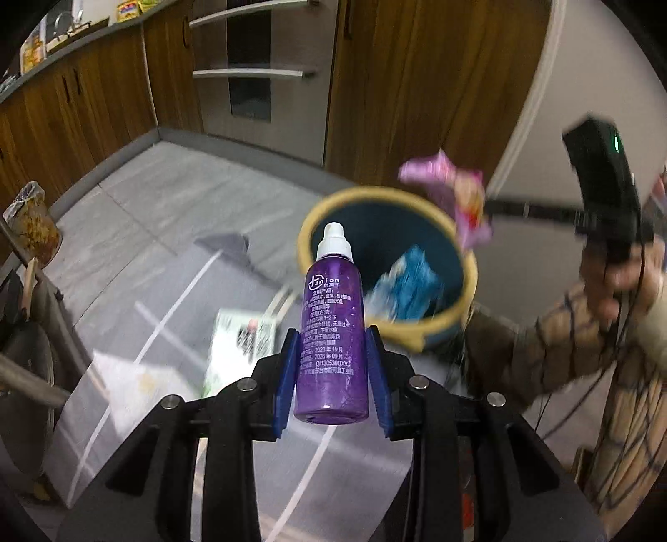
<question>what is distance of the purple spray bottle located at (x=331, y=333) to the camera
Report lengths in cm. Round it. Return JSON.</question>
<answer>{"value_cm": 11}</answer>
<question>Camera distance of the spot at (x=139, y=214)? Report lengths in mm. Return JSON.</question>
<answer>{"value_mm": 722}</answer>
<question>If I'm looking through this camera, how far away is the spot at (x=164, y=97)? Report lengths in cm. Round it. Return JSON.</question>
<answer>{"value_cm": 81}</answer>
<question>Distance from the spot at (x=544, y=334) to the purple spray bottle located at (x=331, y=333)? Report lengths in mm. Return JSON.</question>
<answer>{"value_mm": 462}</answer>
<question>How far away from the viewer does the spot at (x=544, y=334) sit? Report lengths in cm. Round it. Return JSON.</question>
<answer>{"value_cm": 34}</answer>
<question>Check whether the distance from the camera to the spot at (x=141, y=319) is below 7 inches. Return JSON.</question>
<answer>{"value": false}</answer>
